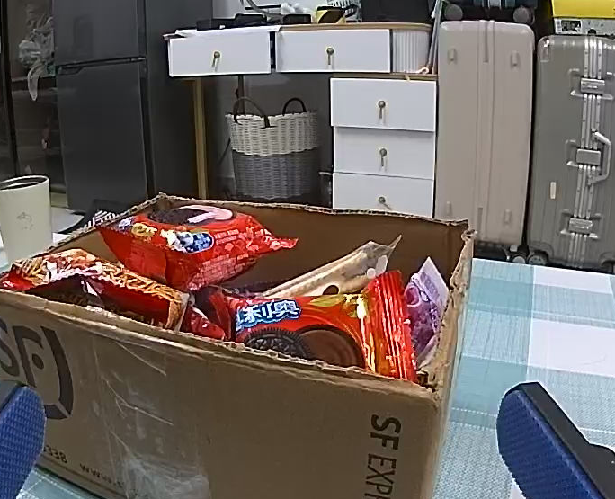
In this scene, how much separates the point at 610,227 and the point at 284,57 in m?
1.431

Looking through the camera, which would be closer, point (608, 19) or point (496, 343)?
point (496, 343)

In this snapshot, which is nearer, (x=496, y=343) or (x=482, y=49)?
(x=496, y=343)

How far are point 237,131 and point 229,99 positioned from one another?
1.805 feet

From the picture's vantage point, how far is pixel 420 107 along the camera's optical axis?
196.9 cm

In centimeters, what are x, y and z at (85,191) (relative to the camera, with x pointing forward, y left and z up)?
(293.9, 125.0, 32.8)

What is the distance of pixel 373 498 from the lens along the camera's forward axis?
0.191m

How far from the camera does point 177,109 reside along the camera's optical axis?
280.1 centimetres

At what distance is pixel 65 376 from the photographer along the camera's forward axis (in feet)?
0.776

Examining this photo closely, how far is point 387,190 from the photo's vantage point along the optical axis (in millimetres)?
2140

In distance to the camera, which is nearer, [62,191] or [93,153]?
[93,153]

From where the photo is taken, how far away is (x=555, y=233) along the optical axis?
187.1 centimetres

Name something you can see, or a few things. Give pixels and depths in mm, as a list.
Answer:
- cardboard box (246, 422): 200 mm

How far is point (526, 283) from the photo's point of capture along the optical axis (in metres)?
0.557

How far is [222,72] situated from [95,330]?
225.4 cm

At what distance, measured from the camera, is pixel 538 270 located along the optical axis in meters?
0.592

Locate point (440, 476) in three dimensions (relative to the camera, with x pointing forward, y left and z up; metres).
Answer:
(0.295, -0.078, -0.131)

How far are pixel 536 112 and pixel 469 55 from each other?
1.017ft
